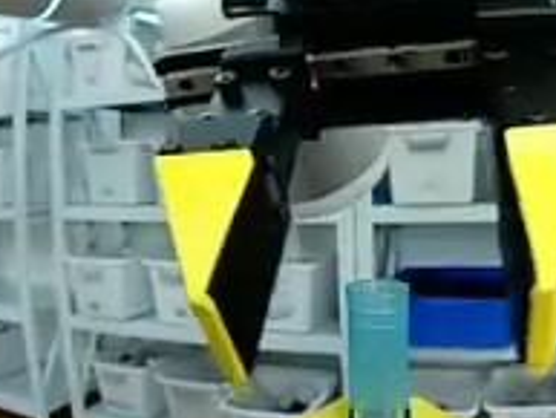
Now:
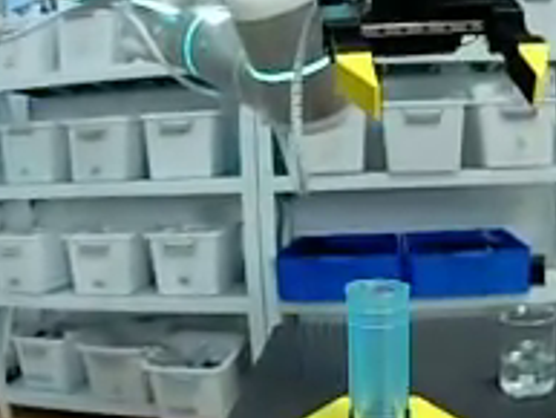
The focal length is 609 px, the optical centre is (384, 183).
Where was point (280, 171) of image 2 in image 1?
[383, 200]
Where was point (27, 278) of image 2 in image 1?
[107, 303]
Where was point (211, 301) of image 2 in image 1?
[302, 339]
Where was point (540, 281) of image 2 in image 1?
out of view
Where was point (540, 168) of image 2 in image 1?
out of view
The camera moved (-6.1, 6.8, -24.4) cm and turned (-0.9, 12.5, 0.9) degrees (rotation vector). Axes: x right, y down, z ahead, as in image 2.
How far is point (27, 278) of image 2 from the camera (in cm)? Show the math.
In image 1: (107, 303)
Lens distortion: too large to triangulate
Depth by eye ≈ 201.1 cm
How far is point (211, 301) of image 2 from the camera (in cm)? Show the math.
In image 1: (302, 339)
Lens distortion: too large to triangulate
Depth by eye ≈ 205.4 cm
